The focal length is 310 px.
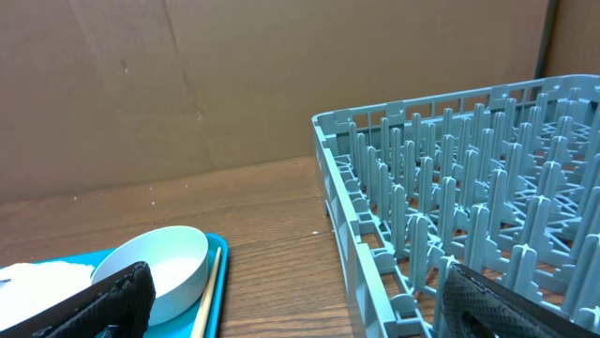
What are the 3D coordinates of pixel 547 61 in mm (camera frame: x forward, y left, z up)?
(589, -489, 207)

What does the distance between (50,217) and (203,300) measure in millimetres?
446

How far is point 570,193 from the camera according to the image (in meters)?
0.376

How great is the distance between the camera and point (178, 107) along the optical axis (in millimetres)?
568

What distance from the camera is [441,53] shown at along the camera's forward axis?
565 mm

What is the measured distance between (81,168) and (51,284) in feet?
1.062

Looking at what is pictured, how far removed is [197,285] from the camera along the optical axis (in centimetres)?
30.5

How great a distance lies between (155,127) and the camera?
0.582 m

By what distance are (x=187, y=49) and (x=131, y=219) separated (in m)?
0.304

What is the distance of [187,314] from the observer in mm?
303

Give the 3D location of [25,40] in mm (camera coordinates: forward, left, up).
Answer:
(506, 456, 212)

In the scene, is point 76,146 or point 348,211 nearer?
point 348,211

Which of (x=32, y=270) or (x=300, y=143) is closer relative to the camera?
(x=32, y=270)

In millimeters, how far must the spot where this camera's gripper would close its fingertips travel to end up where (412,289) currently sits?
232

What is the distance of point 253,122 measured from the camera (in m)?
0.588

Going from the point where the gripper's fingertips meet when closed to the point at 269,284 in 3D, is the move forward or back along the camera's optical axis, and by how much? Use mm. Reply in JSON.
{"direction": "forward", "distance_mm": 238}

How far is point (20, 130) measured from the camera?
0.576 metres

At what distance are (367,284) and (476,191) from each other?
28.6 centimetres

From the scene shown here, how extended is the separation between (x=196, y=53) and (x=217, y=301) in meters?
0.415

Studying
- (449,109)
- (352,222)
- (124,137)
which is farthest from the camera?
(124,137)

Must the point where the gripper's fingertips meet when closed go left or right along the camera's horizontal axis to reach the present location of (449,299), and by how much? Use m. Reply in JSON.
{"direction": "right", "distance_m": 0.047}

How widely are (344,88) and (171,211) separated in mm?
378

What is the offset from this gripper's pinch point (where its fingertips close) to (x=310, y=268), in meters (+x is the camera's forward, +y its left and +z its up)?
(0.251, -0.015, -0.079)

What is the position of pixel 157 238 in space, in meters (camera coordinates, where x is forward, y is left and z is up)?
(0.365, 0.169, -0.085)

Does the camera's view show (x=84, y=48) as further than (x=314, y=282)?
Yes

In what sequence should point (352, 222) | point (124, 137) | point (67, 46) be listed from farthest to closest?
point (124, 137)
point (67, 46)
point (352, 222)

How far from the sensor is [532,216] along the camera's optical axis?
0.254m
